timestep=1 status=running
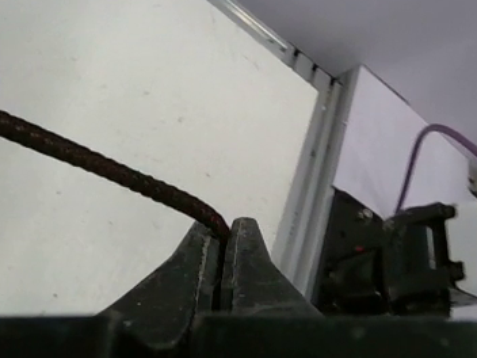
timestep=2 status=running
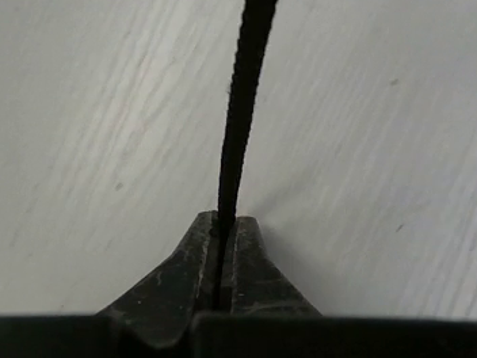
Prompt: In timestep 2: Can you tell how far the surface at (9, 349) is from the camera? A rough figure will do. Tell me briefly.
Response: It's about 3 cm away.

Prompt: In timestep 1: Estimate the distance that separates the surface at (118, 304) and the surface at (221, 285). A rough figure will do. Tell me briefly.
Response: Around 2 cm.

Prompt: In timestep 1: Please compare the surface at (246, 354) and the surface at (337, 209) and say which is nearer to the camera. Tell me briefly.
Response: Looks like the surface at (246, 354).

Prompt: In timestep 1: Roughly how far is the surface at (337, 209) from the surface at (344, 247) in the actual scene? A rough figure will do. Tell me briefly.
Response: They're about 4 cm apart.

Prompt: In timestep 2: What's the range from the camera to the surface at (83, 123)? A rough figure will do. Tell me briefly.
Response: Depth: 17 cm.

